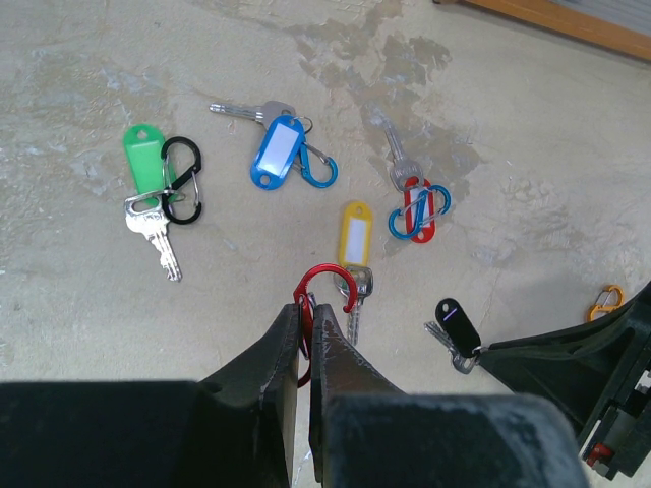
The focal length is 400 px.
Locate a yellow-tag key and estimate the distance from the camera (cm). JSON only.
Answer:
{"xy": [353, 234], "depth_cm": 26.7}

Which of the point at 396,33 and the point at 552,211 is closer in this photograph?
the point at 396,33

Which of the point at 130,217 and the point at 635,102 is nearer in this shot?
the point at 130,217

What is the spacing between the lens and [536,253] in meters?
0.33

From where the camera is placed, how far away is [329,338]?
0.10m

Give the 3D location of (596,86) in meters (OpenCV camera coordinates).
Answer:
(0.252, -0.152, 0.370)

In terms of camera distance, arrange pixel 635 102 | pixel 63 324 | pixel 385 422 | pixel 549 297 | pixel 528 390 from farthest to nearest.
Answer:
1. pixel 635 102
2. pixel 549 297
3. pixel 528 390
4. pixel 63 324
5. pixel 385 422

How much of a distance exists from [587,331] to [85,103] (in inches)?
12.66

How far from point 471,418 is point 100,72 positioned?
0.26 meters

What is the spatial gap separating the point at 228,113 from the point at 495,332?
0.25 metres

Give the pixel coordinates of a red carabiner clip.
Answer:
[331, 278]

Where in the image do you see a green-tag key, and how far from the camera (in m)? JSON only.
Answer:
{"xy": [145, 164], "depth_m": 0.223}

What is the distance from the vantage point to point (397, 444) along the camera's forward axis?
0.096ft

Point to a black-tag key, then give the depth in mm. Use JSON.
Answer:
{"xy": [458, 323], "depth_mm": 293}

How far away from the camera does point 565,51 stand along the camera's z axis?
0.36 metres

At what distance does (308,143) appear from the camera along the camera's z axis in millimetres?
259

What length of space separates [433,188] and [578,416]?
0.17 meters

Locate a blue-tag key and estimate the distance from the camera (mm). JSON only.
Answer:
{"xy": [277, 153], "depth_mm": 246}

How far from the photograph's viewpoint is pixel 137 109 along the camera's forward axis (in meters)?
0.23

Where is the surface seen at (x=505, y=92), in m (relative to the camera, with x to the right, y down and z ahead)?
(0.146, -0.130, 0.329)

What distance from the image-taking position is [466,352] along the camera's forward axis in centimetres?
29.4

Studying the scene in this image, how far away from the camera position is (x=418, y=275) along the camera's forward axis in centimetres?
28.6

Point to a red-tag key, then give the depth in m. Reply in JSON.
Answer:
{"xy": [416, 208], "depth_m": 0.285}
